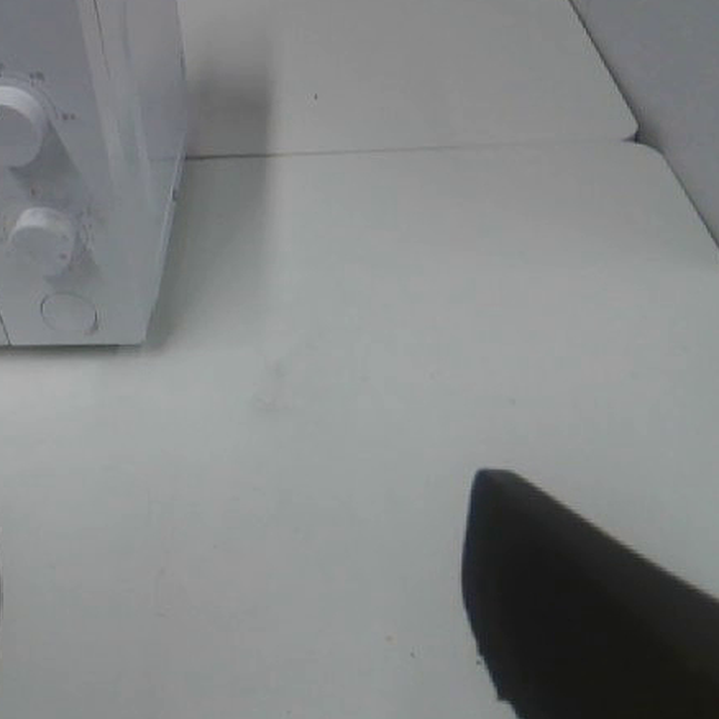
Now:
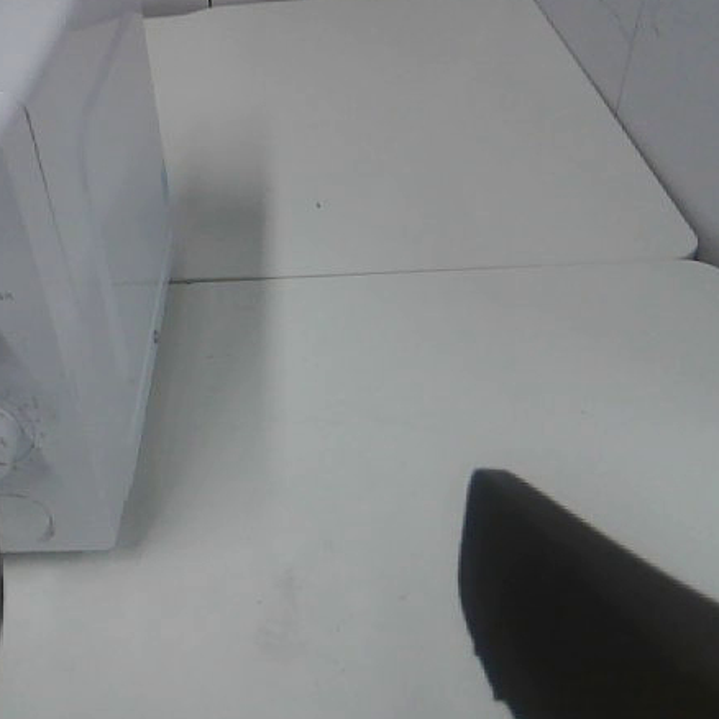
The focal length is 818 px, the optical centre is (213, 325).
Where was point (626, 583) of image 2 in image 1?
on the gripper
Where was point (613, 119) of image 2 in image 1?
[581, 26]
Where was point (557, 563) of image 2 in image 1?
on the gripper
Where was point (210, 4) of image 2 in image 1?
out of view
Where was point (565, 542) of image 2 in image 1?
on the gripper
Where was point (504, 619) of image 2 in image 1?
on the gripper
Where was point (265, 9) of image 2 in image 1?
out of view
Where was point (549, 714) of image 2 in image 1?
on the gripper
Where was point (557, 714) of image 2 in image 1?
on the gripper
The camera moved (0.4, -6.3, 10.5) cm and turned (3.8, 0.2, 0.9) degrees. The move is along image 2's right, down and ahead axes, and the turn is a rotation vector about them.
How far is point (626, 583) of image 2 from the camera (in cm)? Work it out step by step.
Match in image 1: it moves with the camera, so can't triangulate
Depth ≈ 9.2 cm
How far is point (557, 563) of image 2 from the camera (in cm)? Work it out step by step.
Match in image 1: it moves with the camera, so can't triangulate
Depth ≈ 9.8 cm
